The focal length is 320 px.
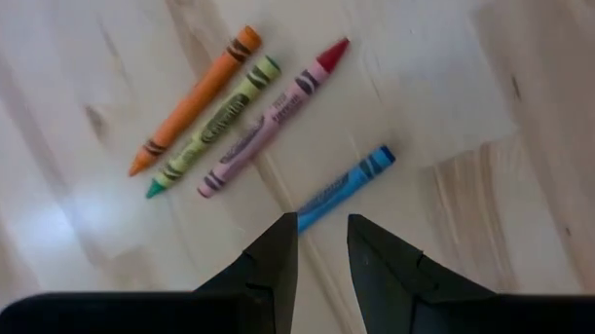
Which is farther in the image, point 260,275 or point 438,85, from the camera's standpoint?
point 438,85

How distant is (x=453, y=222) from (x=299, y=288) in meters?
0.075

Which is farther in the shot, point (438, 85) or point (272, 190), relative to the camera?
point (272, 190)

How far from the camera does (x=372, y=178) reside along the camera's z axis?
130 millimetres

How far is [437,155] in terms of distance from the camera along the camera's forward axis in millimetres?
127

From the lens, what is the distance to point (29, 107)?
6.50 inches

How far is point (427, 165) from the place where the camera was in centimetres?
12.9

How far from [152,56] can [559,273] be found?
19.7cm

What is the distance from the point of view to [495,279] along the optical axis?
131 millimetres

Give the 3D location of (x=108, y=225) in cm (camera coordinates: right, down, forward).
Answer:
(-10.2, 3.1, 16.7)

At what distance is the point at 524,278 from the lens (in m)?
0.128

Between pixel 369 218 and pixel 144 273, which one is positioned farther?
pixel 144 273

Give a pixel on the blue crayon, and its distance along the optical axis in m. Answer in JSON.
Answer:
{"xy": [343, 187], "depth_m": 0.133}

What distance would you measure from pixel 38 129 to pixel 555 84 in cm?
23.9

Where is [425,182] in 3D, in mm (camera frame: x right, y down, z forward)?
(53, 6, 130)

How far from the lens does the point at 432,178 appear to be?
12.9cm

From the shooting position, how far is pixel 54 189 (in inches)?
6.73

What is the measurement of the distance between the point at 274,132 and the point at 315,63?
3.4 cm
